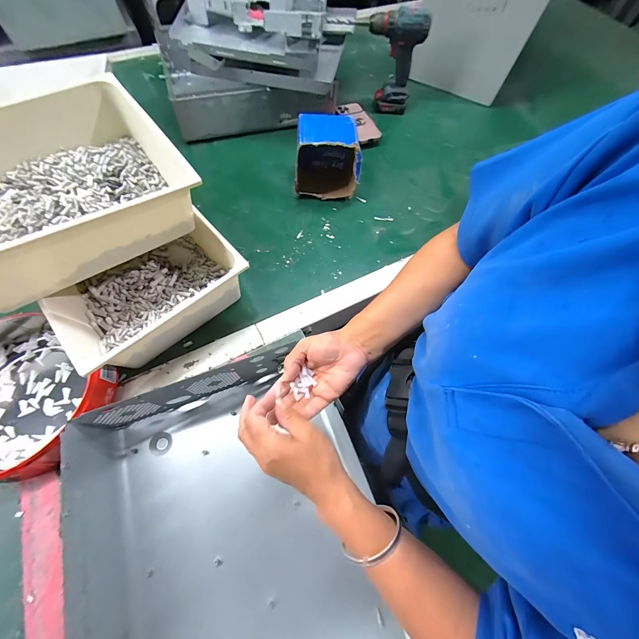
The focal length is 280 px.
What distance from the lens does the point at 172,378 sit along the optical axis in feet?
1.579

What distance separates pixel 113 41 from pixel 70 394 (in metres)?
1.019

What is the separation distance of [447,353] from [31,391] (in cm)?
61.7

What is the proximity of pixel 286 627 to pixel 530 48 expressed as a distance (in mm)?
1528

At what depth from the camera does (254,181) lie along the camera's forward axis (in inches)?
27.20

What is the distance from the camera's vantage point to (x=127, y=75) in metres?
0.770

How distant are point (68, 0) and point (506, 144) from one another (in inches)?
48.55

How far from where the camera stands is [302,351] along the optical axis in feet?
1.082

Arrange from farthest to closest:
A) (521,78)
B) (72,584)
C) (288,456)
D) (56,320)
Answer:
(521,78)
(56,320)
(72,584)
(288,456)

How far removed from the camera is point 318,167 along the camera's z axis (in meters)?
0.696

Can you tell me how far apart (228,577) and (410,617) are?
0.287m

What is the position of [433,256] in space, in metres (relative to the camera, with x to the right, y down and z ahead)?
(0.132, -0.072, 0.326)

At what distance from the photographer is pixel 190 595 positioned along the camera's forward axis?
1.220 feet

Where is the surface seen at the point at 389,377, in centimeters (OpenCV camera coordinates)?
(8.9, 7.4, 36.0)

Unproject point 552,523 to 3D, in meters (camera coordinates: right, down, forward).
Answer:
(0.124, 0.109, 0.150)

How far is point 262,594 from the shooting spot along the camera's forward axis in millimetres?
391

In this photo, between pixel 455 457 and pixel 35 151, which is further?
pixel 35 151

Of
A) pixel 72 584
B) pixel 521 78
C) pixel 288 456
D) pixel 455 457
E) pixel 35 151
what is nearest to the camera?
pixel 455 457

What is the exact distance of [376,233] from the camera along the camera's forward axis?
650 mm

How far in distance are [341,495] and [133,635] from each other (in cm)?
32.7

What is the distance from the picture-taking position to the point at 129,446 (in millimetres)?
424

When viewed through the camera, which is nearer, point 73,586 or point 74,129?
point 73,586
